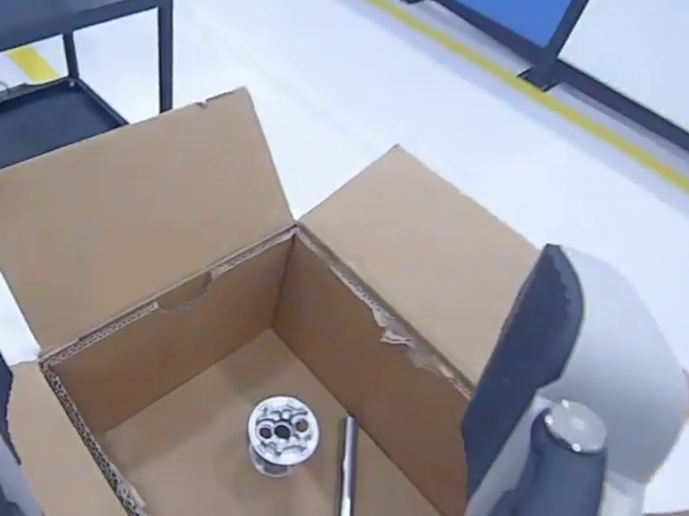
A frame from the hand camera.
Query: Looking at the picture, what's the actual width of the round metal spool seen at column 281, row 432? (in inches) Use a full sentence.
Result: Edge to edge, the round metal spool seen at column 281, row 432 spans 2.3 in.
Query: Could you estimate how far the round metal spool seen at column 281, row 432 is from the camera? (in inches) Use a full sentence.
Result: The round metal spool seen at column 281, row 432 is at a depth of 17.4 in.
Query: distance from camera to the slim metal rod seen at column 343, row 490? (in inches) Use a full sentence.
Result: The slim metal rod seen at column 343, row 490 appears at a camera distance of 18.1 in.
